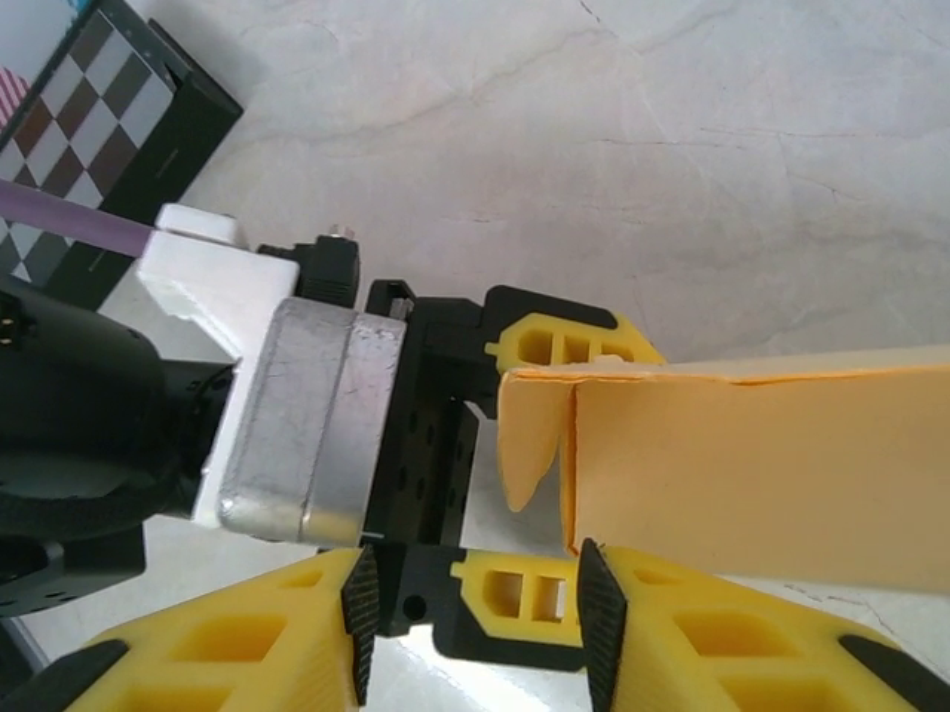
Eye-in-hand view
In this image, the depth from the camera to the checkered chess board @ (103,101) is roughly 39.7 cm.
